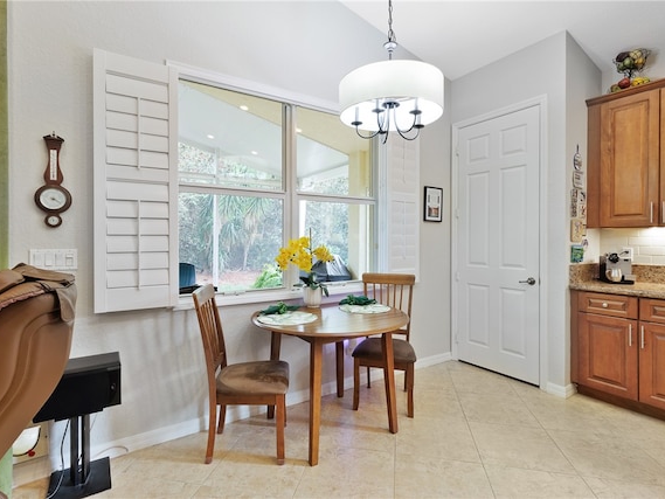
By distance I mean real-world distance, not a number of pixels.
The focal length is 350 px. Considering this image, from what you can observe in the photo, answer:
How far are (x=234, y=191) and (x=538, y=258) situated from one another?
2.50 metres

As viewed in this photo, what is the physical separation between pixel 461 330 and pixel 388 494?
2154 mm

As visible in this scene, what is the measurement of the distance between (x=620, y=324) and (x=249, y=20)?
11.2ft

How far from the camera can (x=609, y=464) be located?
1952 millimetres

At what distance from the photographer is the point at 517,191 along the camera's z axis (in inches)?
122

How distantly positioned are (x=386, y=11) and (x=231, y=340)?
2841 mm

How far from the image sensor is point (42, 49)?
1.77m

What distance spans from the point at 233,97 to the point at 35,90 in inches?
44.1

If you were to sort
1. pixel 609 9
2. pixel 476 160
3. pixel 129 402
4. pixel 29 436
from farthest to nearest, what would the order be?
pixel 476 160
pixel 609 9
pixel 129 402
pixel 29 436

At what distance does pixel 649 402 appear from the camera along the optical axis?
246 cm

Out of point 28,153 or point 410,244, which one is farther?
point 410,244

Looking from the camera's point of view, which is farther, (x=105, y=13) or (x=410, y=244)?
(x=410, y=244)

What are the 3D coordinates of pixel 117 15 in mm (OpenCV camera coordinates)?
(-1231, -1336, 1958)

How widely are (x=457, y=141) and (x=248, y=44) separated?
2189 mm

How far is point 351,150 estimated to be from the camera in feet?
10.3

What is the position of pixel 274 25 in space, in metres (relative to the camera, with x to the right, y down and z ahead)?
(-0.42, -1.62, 2.51)

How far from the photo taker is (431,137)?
11.3 feet

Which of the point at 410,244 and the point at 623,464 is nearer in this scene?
the point at 623,464

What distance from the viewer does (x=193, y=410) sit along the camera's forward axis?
2243 millimetres

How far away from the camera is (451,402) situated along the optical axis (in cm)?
269

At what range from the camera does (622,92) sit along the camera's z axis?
282 cm

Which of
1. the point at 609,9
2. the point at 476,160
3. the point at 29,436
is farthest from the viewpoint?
the point at 476,160

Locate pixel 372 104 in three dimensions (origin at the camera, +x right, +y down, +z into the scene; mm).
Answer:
(225, -829, 2007)
